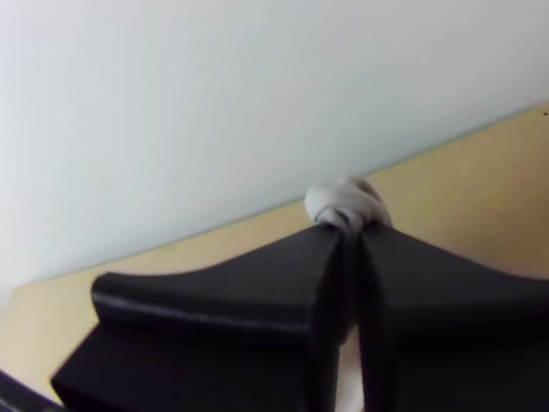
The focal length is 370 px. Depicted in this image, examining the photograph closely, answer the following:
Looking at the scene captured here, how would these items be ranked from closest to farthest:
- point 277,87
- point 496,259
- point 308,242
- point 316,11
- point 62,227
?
point 308,242
point 496,259
point 316,11
point 277,87
point 62,227

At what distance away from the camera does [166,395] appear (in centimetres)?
3.7

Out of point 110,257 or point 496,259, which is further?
point 110,257

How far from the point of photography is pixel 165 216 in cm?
59.2

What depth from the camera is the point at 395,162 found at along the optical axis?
1.697 ft

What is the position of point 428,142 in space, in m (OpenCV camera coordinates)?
(0.223, -0.089, 0.496)

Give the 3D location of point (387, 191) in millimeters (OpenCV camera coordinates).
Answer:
(140, -17, 443)

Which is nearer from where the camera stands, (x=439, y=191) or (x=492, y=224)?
(x=492, y=224)

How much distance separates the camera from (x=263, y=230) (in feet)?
1.674

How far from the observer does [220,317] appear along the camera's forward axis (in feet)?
0.139

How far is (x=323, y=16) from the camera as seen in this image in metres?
0.382

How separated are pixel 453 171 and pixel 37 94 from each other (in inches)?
23.00

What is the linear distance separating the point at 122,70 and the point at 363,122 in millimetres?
331

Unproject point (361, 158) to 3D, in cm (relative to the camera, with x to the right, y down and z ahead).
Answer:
(12.4, -6.7, 51.4)

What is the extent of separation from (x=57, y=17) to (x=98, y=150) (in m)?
0.202

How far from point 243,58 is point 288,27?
0.067 m

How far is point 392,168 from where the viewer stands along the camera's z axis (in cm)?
46.7

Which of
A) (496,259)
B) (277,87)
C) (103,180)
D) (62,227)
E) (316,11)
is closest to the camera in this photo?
(496,259)

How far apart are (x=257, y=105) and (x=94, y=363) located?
446mm

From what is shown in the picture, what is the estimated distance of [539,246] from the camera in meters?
0.286

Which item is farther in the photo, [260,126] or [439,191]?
[260,126]

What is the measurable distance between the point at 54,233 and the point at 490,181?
29.04 inches

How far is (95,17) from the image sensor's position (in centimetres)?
37.9
